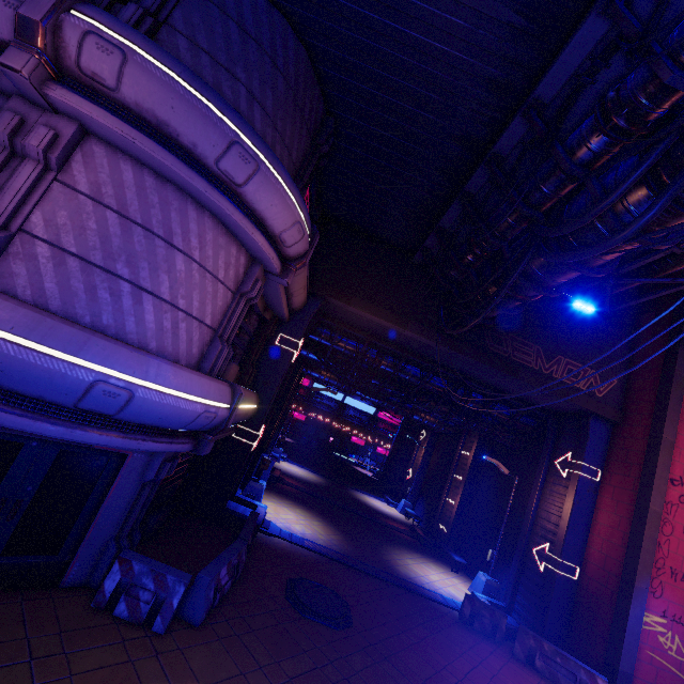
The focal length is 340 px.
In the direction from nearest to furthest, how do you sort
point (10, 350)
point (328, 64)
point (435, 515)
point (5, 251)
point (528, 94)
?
point (10, 350)
point (5, 251)
point (528, 94)
point (328, 64)
point (435, 515)

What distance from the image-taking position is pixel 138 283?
244 inches

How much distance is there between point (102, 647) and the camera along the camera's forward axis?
5699mm

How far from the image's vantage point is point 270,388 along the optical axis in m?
13.3

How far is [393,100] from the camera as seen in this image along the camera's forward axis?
28.3ft

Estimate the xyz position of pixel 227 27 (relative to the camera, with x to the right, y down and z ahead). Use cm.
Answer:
(-231, -633, 688)

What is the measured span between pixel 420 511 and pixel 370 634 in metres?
20.7

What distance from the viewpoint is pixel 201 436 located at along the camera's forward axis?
7.96m

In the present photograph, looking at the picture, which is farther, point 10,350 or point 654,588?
point 654,588

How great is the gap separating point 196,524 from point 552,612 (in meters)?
13.5

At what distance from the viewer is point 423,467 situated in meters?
30.3

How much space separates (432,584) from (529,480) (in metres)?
7.19

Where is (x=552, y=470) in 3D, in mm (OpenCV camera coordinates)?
(9662, 5925, 15734)

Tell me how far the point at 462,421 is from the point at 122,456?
15.8m

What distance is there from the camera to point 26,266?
543 centimetres

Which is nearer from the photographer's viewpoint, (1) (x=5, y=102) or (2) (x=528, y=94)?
(1) (x=5, y=102)

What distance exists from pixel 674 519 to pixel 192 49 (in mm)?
19320

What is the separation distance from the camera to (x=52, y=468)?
629 cm

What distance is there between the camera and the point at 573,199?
7.98m

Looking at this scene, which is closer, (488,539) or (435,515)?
(488,539)

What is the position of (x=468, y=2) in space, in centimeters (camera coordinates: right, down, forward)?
(232, -621, 626)

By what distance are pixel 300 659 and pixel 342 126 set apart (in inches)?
527

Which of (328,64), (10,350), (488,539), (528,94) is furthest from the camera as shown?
(488,539)
